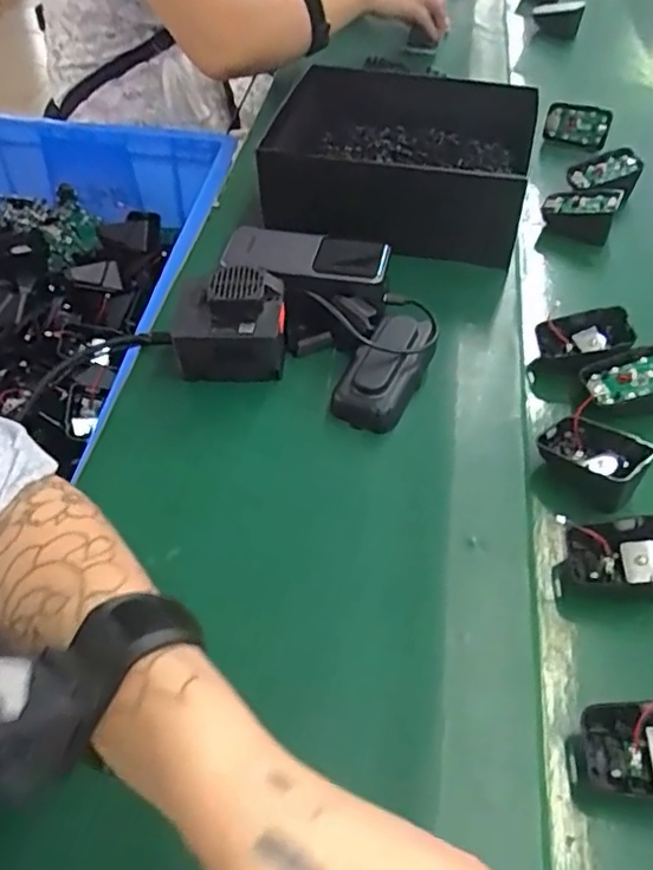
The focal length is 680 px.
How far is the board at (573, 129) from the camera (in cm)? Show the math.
Opposite edges: (545, 117), (608, 132)
Physical size ≈ 7.3 cm
Size in the image = sqrt((608 - 545)^2 + (132 - 117)^2) = 65 px
Depth = focal length * physical size / size in the image = 680 * 7.3 / 65 = 76.4 cm
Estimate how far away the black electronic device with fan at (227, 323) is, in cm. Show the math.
Opposite edges: (169, 331), (285, 331)
Physical size ≈ 8.6 cm
Size in the image = 285 - 169 = 116 px
Depth = focal length * physical size / size in the image = 680 * 8.6 / 116 = 50.4 cm
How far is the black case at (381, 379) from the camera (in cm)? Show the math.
Opposite edges: (418, 311), (350, 426)
Physical size ≈ 9.8 cm
Size in the image = sqrt((418 - 350)^2 + (426 - 311)^2) = 134 px
Depth = focal length * physical size / size in the image = 680 * 9.8 / 134 = 49.7 cm
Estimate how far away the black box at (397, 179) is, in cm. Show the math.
Opposite edges: (255, 151), (527, 190)
Physical size ≈ 25.9 cm
Size in the image = sqrt((527 - 255)^2 + (190 - 151)^2) = 275 px
Depth = focal length * physical size / size in the image = 680 * 25.9 / 275 = 64.0 cm
